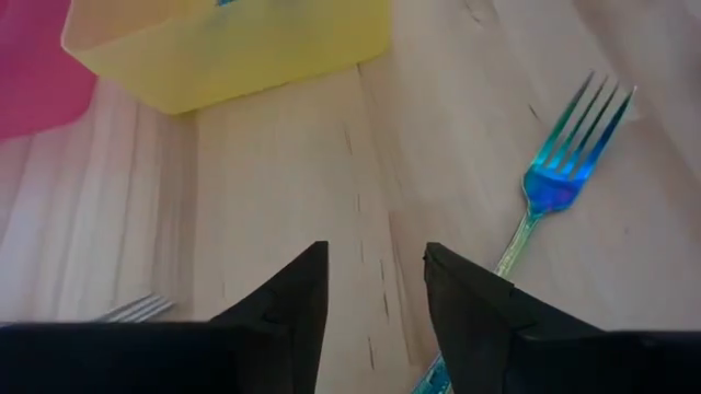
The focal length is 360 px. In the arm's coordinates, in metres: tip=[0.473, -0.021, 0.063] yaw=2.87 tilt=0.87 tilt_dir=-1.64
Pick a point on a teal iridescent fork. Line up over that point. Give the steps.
Teal iridescent fork: pixel (561, 169)
Spot straight below the gripper: (408, 306)
Error right in the image ~ 0.080 m
Error up in the image ~ 0.060 m
Image right, in the arm's axes = (cos(yaw), sin(yaw)) = (cos(2.87), sin(2.87)) = (-0.963, 0.268)
Image up, in the arm's axes = (-sin(yaw), cos(yaw)) = (-0.268, -0.963)
Move = error right * image right + error up * image up = 0.080 * (-0.963, 0.268) + 0.060 * (-0.268, -0.963) = (-0.093, -0.036) m
Goal = tip + move = (0.473, -0.021) + (-0.093, -0.036) = (0.380, -0.057) m
Length of the move = sqrt((-0.093)**2 + (-0.036)**2) = 0.100 m
Lined up before moving (within 0.02 m)? 0.100 >= 0.02, so no
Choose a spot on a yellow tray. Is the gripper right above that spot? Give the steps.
Yellow tray: pixel (193, 54)
Spot straight below the gripper: (408, 306)
Error right in the image ~ -0.105 m
Error up in the image ~ 0.135 m
Image right, in the arm's axes = (cos(yaw), sin(yaw)) = (cos(2.87), sin(2.87)) = (-0.963, 0.268)
Image up, in the arm's axes = (-sin(yaw), cos(yaw)) = (-0.268, -0.963)
Move = error right * image right + error up * image up = -0.105 * (-0.963, 0.268) + 0.135 * (-0.268, -0.963) = (0.065, -0.158) m
Goal = tip + move = (0.473, -0.021) + (0.065, -0.158) = (0.538, -0.179) m
Length of the move = sqrt(0.065**2 + (-0.158)**2) = 0.171 m
Lined up (within 0.02 m)? 0.171 >= 0.02, so no
